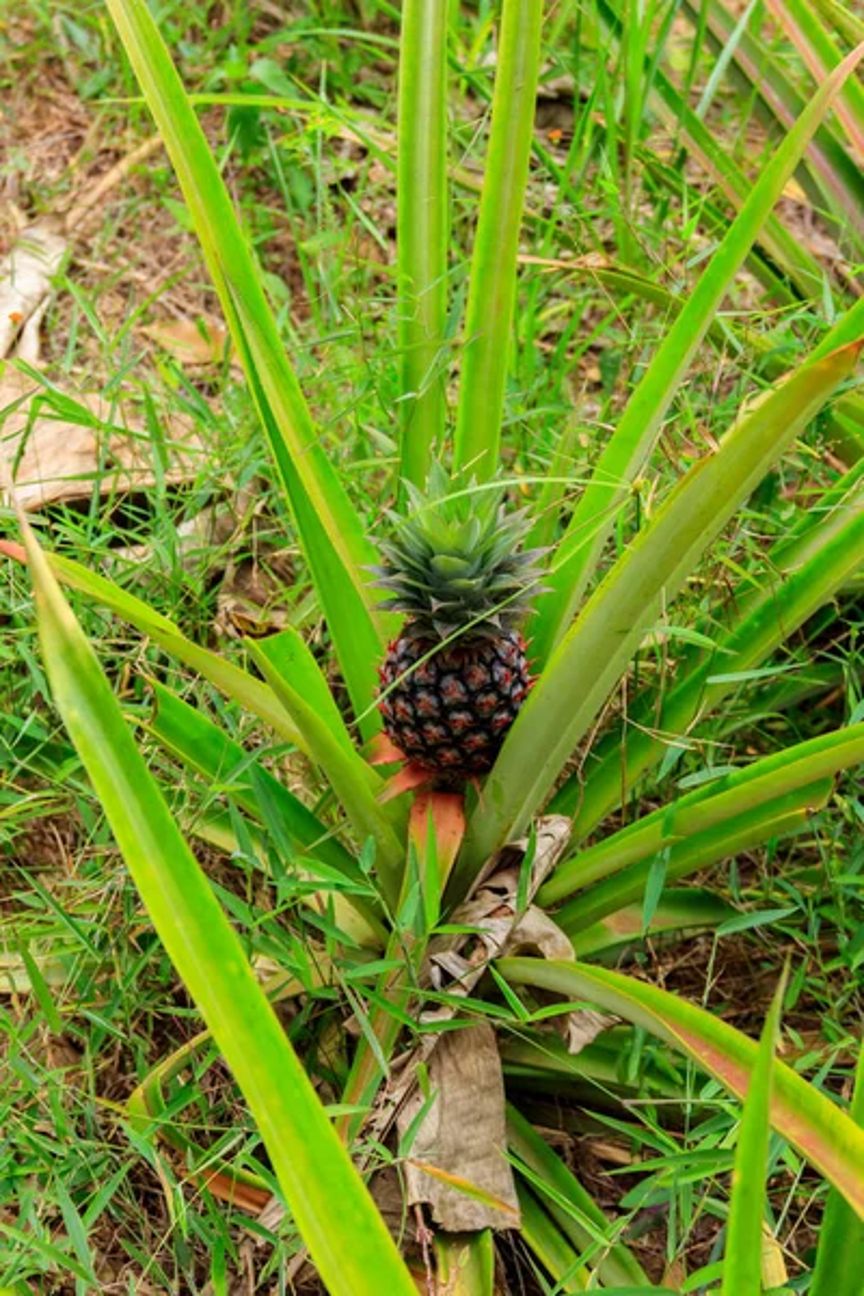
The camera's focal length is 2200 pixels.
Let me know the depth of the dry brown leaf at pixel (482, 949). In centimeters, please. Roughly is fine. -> 151 centimeters
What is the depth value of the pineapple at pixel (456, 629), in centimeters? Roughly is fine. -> 150 centimeters
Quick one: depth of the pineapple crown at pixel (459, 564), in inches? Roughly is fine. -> 59 inches
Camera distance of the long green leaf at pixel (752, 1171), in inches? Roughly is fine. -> 45 inches
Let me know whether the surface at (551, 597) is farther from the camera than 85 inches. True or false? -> False
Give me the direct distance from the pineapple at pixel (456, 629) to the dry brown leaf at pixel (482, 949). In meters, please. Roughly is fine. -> 0.22 meters
